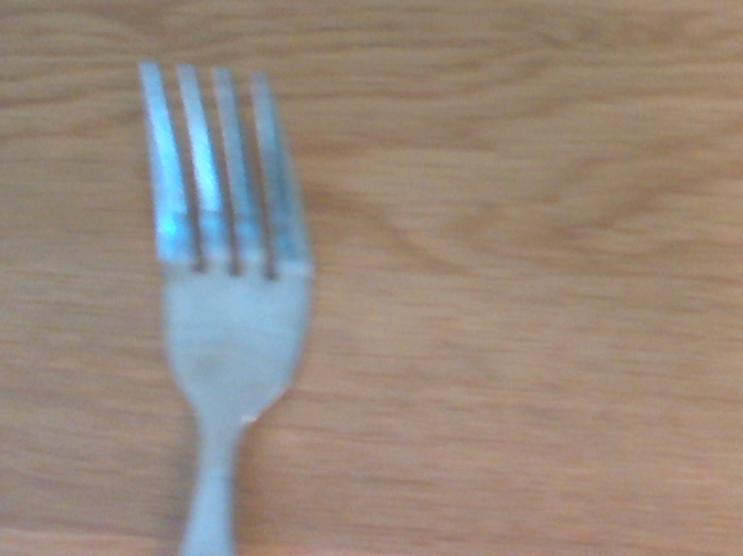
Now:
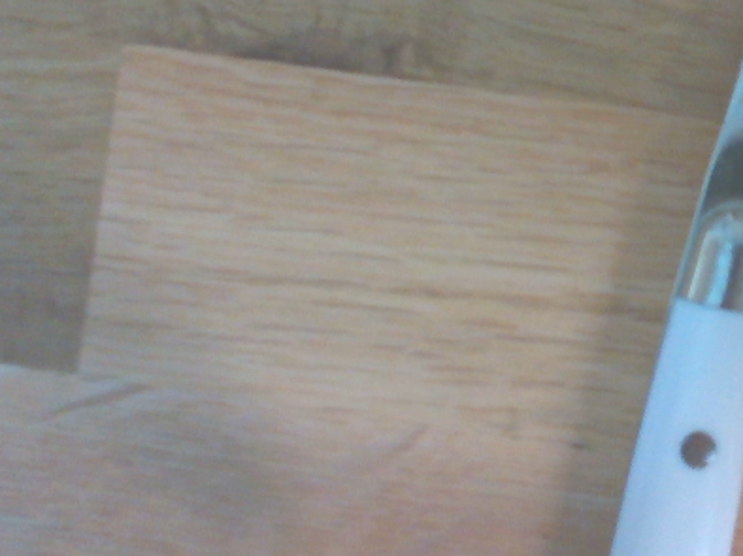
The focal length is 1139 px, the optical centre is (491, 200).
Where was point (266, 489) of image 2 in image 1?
out of view
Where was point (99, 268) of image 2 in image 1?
out of view
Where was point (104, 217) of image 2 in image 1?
out of view
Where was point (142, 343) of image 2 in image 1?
out of view
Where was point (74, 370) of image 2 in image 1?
out of view
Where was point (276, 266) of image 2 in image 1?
out of view
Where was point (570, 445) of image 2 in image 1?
out of view
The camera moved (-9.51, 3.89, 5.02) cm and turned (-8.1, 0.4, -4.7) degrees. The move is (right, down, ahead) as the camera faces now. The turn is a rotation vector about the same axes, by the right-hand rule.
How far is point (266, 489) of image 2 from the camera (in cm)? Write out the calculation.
In image 1: out of view, so can't triangulate
Depth ≈ 17.1 cm
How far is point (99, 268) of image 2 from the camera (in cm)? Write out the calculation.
In image 1: out of view, so can't triangulate
Depth ≈ 17.3 cm
